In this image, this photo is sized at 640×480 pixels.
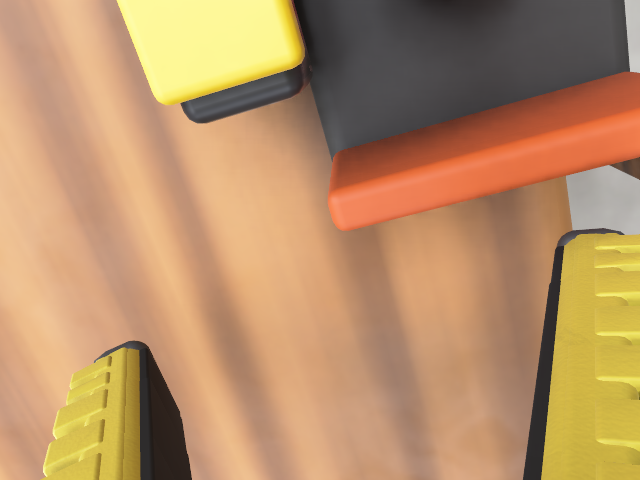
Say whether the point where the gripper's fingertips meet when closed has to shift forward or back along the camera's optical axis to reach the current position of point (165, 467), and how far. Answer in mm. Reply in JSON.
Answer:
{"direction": "back", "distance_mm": 37}

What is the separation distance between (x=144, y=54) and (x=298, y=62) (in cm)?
3.0

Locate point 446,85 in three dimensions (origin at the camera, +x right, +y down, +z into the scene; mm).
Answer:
(35, -43, 143)

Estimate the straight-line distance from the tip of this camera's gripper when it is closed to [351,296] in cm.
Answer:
4.9

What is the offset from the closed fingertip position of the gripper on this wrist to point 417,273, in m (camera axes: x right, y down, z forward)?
(0.026, -0.014, 0.044)

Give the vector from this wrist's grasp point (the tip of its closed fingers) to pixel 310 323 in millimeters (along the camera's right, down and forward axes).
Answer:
(-12, 5, 53)

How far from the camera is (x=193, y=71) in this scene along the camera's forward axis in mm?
101

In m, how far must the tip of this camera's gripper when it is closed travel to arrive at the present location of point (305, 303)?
0.052

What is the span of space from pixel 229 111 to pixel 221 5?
2.2 centimetres

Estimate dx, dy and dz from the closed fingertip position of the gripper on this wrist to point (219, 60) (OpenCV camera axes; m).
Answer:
(-0.028, -0.060, -0.038)

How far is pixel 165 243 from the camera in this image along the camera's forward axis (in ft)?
0.600

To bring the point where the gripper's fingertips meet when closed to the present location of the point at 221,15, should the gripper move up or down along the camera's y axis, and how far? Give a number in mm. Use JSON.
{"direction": "up", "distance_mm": 68}

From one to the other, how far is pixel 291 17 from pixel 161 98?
0.030 metres

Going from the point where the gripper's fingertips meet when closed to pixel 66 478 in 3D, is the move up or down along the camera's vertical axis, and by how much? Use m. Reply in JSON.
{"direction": "down", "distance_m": 0.017}

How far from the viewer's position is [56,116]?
169 millimetres

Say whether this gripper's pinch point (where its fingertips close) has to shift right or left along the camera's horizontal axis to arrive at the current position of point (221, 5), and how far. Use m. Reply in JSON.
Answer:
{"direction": "left", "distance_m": 0.027}

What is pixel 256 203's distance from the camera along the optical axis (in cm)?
17.6

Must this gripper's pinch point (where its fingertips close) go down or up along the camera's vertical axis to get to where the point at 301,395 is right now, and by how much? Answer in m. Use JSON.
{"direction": "down", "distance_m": 0.036}

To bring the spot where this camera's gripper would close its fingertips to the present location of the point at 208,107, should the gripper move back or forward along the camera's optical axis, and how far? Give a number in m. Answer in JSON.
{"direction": "back", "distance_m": 0.027}

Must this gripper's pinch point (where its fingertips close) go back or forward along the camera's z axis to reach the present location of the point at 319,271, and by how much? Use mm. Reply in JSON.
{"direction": "forward", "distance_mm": 46}
